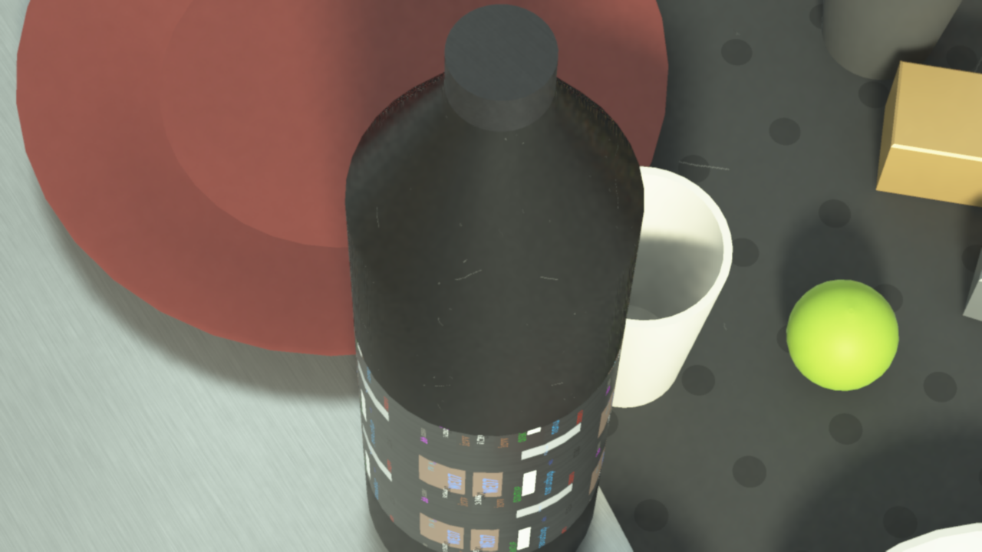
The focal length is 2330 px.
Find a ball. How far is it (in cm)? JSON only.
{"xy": [842, 335], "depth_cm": 87.7}
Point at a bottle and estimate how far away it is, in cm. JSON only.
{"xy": [490, 295], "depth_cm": 65.6}
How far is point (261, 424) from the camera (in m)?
0.90
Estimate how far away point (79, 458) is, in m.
0.89
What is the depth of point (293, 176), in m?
0.94
